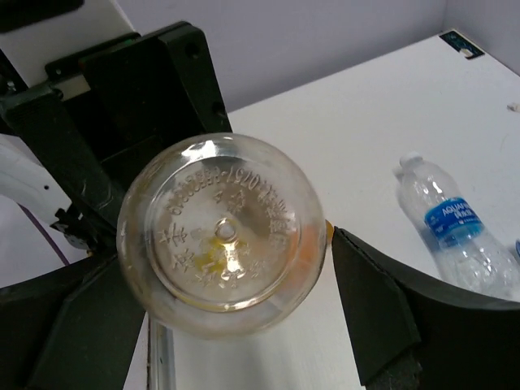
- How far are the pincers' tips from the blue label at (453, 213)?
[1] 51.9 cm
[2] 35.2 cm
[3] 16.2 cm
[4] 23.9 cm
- [2]
